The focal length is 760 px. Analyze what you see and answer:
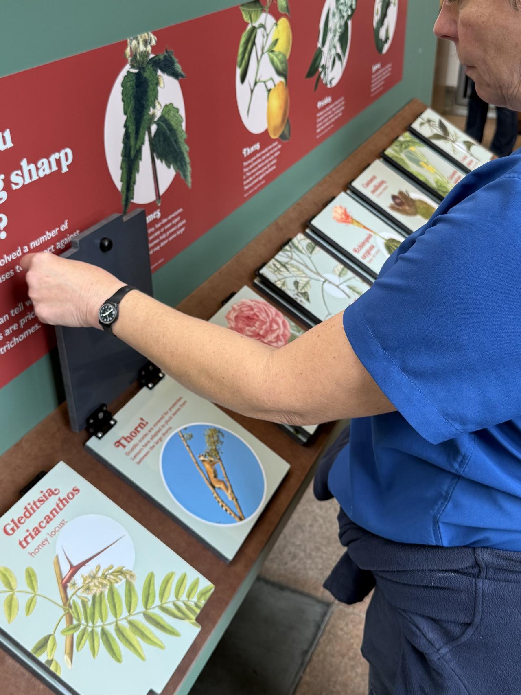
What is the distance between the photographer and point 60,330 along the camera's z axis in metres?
1.11

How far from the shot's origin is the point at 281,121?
1780mm

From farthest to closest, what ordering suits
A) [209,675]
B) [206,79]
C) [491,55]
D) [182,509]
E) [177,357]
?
[209,675] > [206,79] > [182,509] > [177,357] > [491,55]

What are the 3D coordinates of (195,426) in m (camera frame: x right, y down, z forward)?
(-0.11, 0.14, 1.32)

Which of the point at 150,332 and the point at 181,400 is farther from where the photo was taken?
the point at 181,400

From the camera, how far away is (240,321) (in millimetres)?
1495

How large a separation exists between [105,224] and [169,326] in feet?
0.93

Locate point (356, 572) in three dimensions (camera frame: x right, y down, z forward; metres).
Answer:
(0.16, 0.38, 1.29)

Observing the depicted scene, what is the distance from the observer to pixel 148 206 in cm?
138

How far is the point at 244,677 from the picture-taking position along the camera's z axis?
1.93 meters

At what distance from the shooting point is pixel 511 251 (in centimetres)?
67

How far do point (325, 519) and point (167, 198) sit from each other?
1.34 m

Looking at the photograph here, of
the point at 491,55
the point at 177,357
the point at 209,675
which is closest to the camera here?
the point at 491,55

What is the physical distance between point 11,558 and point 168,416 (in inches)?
14.6

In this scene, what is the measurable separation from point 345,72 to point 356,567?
1400 mm

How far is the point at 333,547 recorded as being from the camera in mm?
2307

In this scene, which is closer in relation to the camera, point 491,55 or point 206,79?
point 491,55

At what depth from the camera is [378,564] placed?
3.48 feet

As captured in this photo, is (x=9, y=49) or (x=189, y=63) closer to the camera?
(x=9, y=49)

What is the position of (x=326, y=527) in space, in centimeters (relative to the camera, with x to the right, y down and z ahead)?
(21, 56, 238)

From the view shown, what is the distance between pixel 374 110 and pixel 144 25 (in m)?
1.28

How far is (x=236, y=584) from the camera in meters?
1.18

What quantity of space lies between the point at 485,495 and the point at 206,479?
1.67 ft
